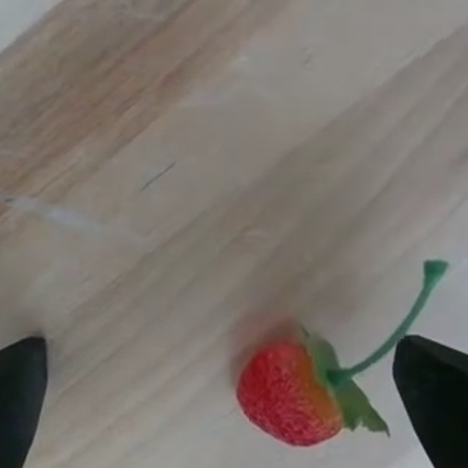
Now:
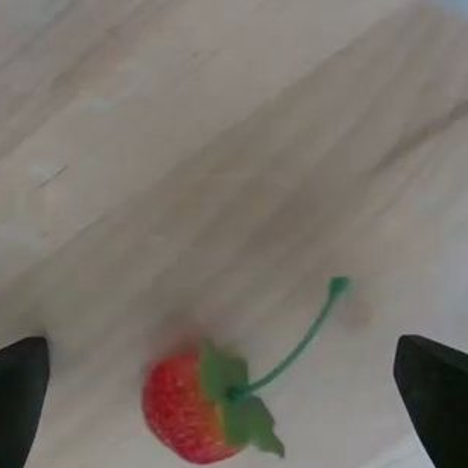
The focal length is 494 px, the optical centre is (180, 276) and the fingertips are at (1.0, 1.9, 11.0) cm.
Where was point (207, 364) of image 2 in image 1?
[308, 350]
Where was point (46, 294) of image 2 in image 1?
[148, 288]
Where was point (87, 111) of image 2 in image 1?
[195, 109]
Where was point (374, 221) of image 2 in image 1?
[458, 207]
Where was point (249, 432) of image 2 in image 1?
[357, 413]
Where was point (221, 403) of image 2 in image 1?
[330, 389]
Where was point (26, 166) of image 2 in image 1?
[133, 165]
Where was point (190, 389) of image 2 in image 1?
[295, 376]
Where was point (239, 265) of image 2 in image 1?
[331, 253]
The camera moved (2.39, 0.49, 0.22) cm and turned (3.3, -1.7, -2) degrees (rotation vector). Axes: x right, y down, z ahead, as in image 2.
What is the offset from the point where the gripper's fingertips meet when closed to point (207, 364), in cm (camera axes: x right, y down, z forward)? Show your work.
Match in image 1: (308, 350)
Lens distortion: small
Corrected for the turn = (308, 350) rotated by (-3.3, 1.7, 2) degrees = (322, 385)
Parallax in x = 322 - 207 = 115 px
Pixels from centre = 322 - 180 = 142 px
Depth = (focal length * move right - pixels from centre * move ahead) / parallax = (494 * 2.39 - 142 * 0.22) / 115 = (1180.66 - 31.24) / 115 = 1149.42 / 115 = 10.0 cm
Right of the camera = (x - centre x) * depth / focal length = (207 - 180) * 10.0 / 494 = 0.5 cm
Down from the camera = (y - centre y) * depth / focal length = (364 - 276) * 10.0 / 494 = 1.8 cm
From the fingertips = (right, down, depth) - fingertips = (0.5, 1.8, 10.0) - (1.0, 1.9, 11.0) = (-0.5, -0.1, -1.0) cm
Between the fingers? yes
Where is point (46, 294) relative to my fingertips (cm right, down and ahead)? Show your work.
Match in image 1: (148, 288)
Lens distortion: small
Corrected for the turn = (148, 288) rotated by (-3.3, 1.7, 2) degrees = (162, 316)
Parallax in x = 162 - 46 = 116 px
Pixels from centre = 162 - 180 = -18 px
Depth = (focal length * move right - pixels from centre * move ahead) / parallax = (494 * 2.39 - (-18) * 0.22) / 116 = (1180.66 - (-3.96)) / 116 = 1184.62 / 116 = 10.2 cm
Right of the camera = (x - centre x) * depth / focal length = (46 - 180) * 10.2 / 494 = -2.8 cm
Down from the camera = (y - centre y) * depth / focal length = (294 - 276) * 10.2 / 494 = 0.4 cm
From the fingertips = (right, down, depth) - fingertips = (-2.8, 0.4, 10.2) - (1.0, 1.9, 11.0) = (-3.8, -1.5, -0.8) cm
Between the fingers? maybe
